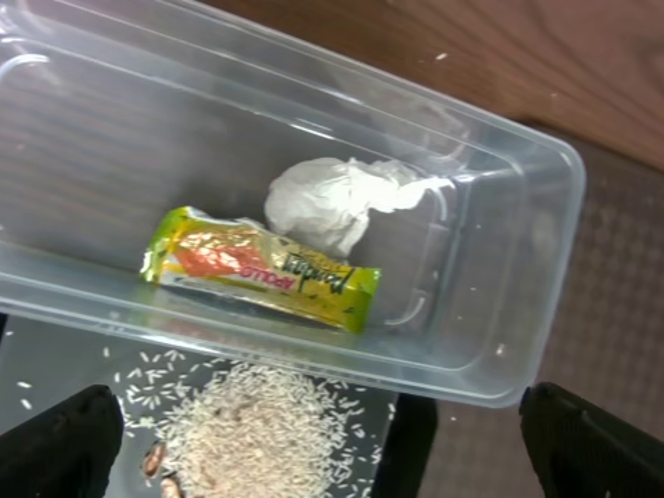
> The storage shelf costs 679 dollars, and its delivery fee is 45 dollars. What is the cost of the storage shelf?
679 dollars
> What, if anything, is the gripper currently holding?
Nothing
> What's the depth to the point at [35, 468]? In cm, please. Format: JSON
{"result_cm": 6.7}
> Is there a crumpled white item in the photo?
Yes, a crumpled white item is visible.
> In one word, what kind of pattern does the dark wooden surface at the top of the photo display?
Grain
